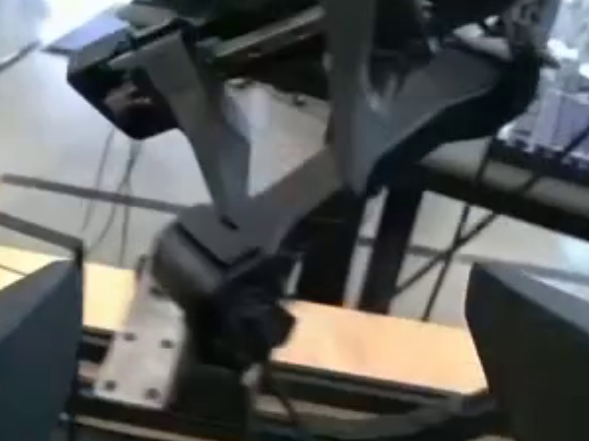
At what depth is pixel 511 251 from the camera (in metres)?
2.520

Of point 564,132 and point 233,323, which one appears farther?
point 564,132

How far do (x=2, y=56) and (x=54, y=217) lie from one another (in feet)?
5.474

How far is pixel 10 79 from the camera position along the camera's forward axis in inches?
121.20

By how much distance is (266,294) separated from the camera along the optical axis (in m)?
0.428

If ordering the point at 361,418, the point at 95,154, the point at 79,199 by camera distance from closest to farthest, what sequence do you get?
1. the point at 361,418
2. the point at 79,199
3. the point at 95,154

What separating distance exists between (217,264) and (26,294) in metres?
0.317

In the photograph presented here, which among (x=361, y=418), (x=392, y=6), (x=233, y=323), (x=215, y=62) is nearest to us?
(x=392, y=6)

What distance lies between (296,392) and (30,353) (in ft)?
1.408

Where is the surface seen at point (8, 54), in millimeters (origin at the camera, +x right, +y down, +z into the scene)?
(-1589, -926, 3343)

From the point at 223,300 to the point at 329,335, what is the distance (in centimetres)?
19.7

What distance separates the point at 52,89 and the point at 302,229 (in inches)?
116.41

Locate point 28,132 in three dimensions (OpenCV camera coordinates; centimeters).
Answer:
(-115.1, -37.8, 262.9)

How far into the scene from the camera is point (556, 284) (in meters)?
2.371

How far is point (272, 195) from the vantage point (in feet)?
1.445

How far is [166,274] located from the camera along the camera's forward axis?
16.44 inches

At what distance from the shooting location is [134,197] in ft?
7.723

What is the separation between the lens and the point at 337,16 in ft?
0.727

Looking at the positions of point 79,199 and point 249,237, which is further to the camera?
point 79,199

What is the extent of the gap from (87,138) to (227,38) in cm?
259.3

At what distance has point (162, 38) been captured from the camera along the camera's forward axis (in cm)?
24.8

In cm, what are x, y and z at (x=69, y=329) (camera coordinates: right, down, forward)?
(-3.5, 1.7, 9.8)

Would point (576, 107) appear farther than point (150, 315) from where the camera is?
Yes
